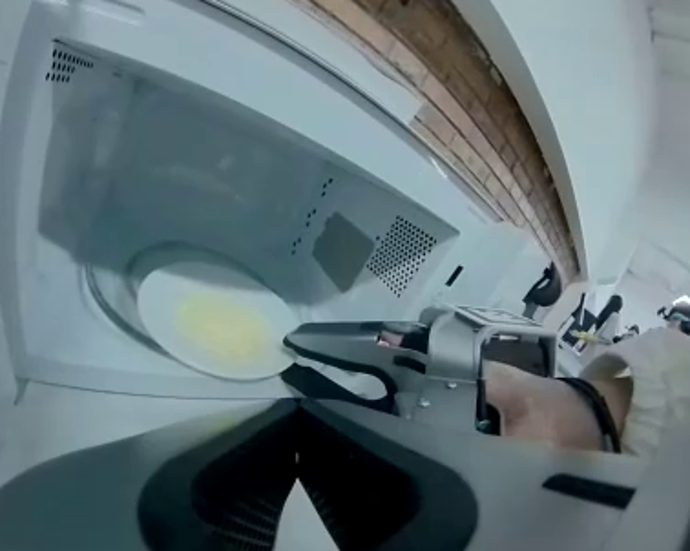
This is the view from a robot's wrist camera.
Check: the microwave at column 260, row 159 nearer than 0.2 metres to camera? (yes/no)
no
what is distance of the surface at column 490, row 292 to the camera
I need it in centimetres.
25.9 centimetres
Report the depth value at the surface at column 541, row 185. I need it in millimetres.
1090 millimetres
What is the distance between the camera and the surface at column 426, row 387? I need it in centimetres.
14.4 centimetres
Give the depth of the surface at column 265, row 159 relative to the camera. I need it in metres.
0.350 metres
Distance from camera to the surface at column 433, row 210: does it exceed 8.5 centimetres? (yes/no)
yes
